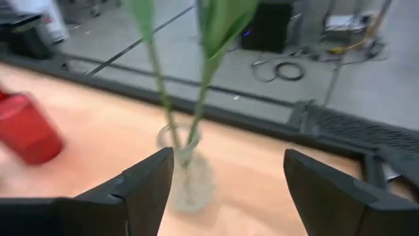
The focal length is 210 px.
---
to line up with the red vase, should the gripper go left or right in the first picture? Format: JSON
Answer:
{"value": "left"}
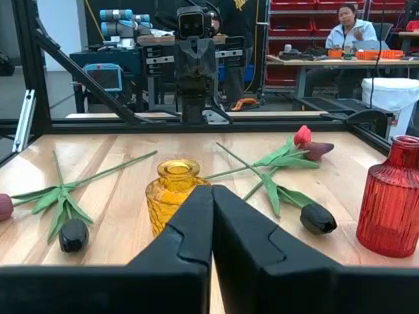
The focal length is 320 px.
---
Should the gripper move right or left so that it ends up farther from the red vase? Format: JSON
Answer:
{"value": "left"}
